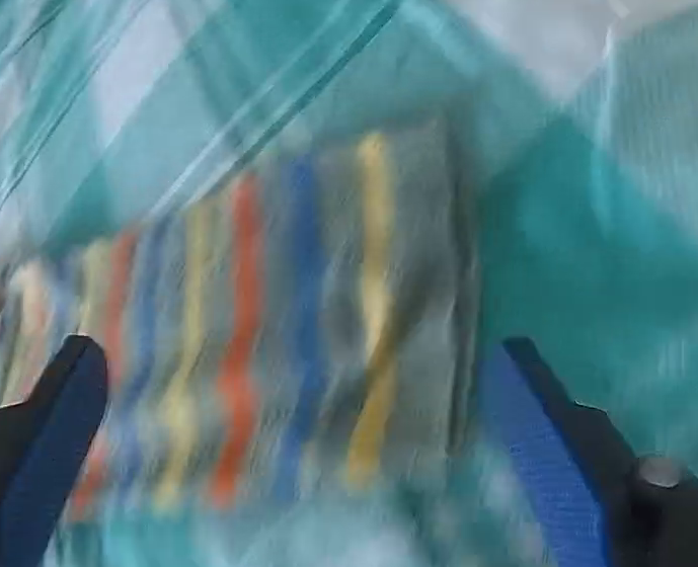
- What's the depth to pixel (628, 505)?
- ~75 mm.
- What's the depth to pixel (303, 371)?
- ~183 mm.
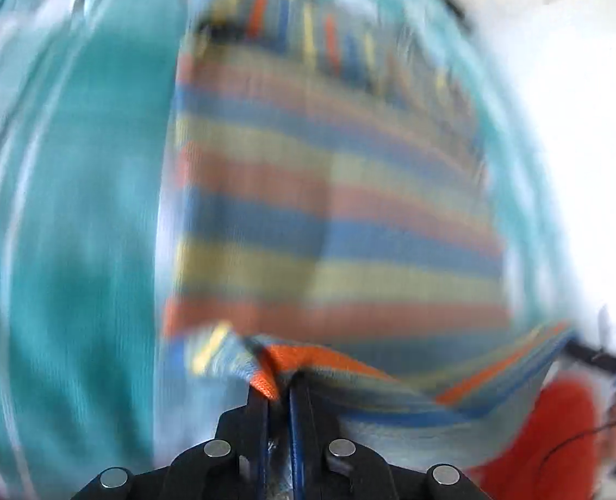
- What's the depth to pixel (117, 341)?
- ~125 mm.
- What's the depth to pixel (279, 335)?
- ~171 mm.
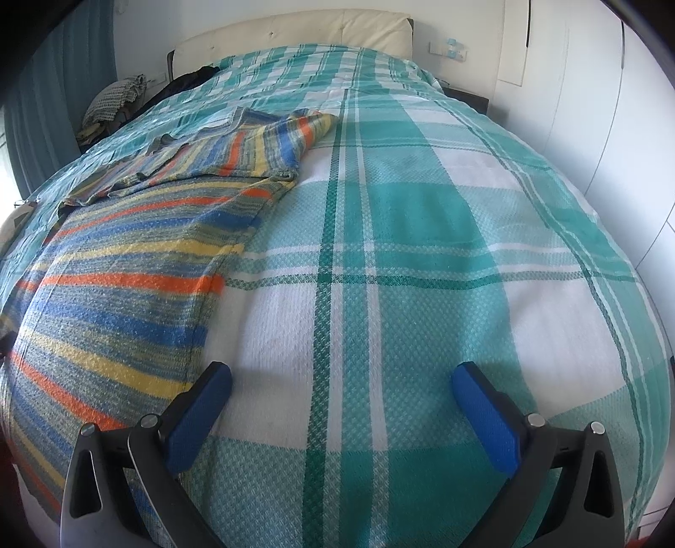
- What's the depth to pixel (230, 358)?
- ~101 mm.
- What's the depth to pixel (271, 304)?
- ~114 mm.
